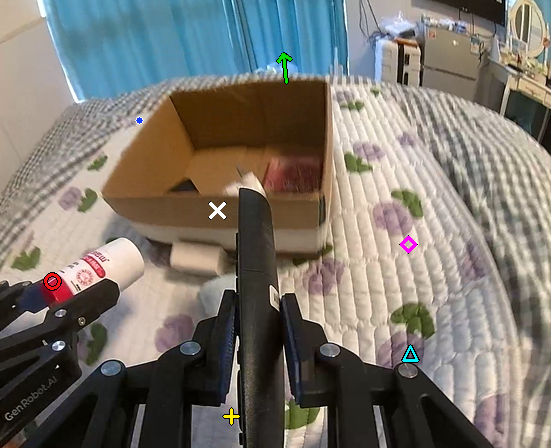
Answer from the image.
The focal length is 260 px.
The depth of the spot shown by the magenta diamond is 0.231 m.
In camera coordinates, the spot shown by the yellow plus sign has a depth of 0.171 m.
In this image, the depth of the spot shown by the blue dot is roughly 0.467 m.
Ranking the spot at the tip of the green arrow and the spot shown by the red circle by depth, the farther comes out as the spot at the tip of the green arrow.
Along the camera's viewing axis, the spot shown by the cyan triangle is 0.168 m out.
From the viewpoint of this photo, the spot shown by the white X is 0.206 m away.
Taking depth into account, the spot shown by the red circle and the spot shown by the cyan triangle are 0.256 m apart.
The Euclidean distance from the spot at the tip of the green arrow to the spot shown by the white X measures 2.189 m.
